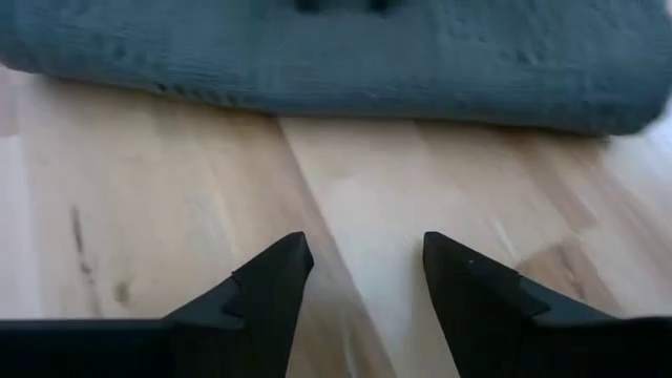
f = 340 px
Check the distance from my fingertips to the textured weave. From the end effector fingertips to the textured weave it is 0.103 m.
